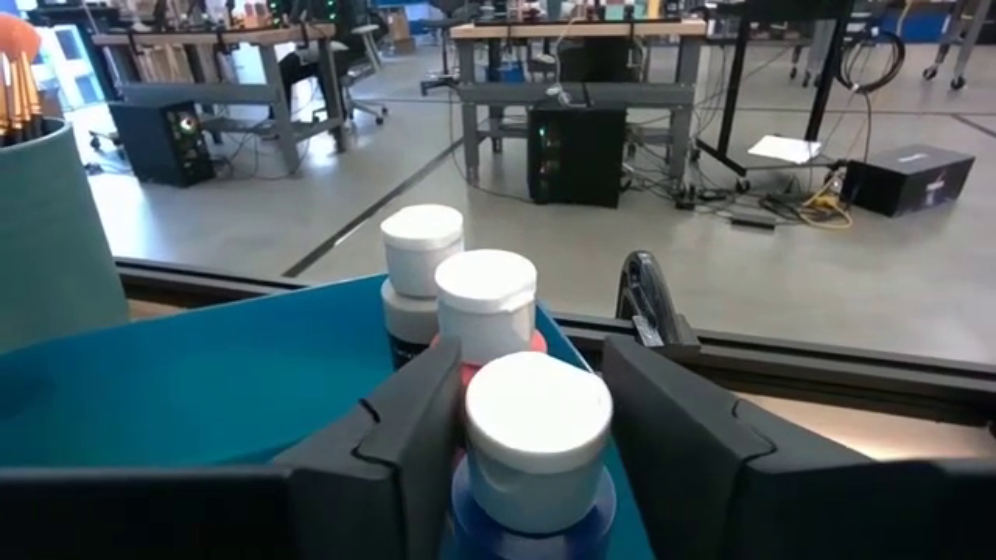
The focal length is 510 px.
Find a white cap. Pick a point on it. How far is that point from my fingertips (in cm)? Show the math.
Where the fingertips would meet: pixel (544, 362), depth ≈ 10.9 cm
White cap: pixel (537, 405), depth ≈ 8.7 cm
Forward = object depth − fingertip depth = 8.7 − 10.9 = -2.2 cm
Right of the fingertips ≈ -0.3 cm
Down from the fingertips ≈ 0.4 cm
Total distance = √(forward² + right² + down²) = √((-2.2)² + (-0.3)² + 0.4²) = 2.3 cm
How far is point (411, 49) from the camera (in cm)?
565.9
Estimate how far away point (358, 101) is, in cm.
444.5
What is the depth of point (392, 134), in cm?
389.4
